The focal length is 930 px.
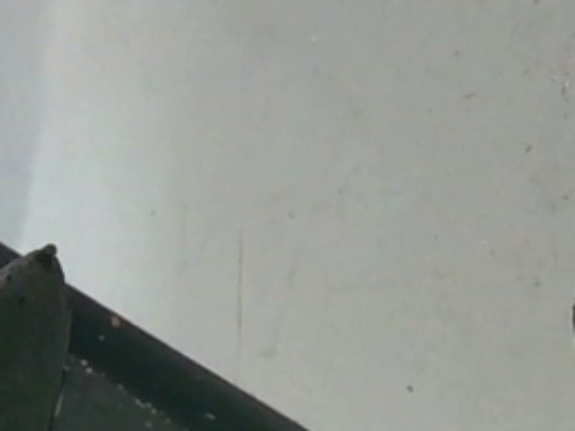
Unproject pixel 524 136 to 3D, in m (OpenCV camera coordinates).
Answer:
(0.099, -0.033, 0.382)

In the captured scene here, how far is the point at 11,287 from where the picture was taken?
0.13m

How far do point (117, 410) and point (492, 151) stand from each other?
0.25 meters

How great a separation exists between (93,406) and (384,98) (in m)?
0.24

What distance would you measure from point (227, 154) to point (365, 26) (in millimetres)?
97

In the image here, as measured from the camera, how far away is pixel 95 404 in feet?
1.70

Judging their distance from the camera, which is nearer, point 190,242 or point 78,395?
point 190,242

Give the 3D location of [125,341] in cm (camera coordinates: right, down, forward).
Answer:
(-8.7, 6.8, 51.1)

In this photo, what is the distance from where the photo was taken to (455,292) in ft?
1.31

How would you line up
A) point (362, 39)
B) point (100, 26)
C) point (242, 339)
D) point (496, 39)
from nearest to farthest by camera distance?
point (496, 39), point (362, 39), point (242, 339), point (100, 26)

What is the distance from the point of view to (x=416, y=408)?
1.348 ft

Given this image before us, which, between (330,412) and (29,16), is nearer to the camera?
(330,412)

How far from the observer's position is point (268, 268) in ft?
1.49

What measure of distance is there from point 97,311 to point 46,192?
3.03 inches

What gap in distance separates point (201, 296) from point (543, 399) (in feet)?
0.59

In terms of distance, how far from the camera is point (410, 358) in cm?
41.2

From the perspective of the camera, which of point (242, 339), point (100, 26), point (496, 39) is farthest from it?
point (100, 26)

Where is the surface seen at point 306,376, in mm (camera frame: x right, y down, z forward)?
(9, 75, 443)

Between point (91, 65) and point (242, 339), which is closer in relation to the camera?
point (242, 339)

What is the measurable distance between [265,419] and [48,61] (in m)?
0.24

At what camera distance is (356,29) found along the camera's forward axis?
425 millimetres

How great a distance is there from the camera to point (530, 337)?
382mm

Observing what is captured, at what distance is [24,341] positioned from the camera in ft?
0.43
